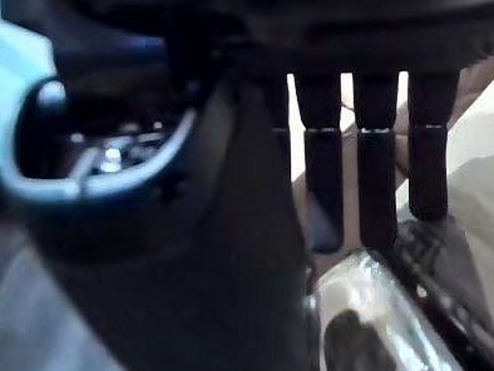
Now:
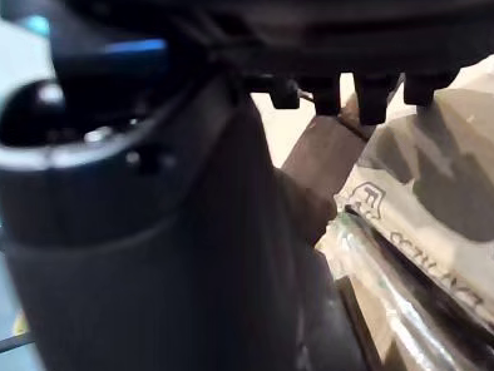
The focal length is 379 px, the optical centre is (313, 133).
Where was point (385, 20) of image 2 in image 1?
on the gripper
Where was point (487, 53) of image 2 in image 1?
on the gripper
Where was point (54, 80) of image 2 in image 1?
on the gripper
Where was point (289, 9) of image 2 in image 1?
on the gripper
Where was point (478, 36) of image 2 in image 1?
on the gripper
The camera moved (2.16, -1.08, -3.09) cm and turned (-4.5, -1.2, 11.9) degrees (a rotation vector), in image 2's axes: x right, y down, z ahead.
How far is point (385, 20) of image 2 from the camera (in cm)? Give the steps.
Same point in image 1: it moves with the camera, so can't triangulate
Estimated depth ≈ 5.2 cm
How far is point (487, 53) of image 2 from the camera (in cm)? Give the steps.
Same point in image 1: it moves with the camera, so can't triangulate
Estimated depth ≈ 6.2 cm
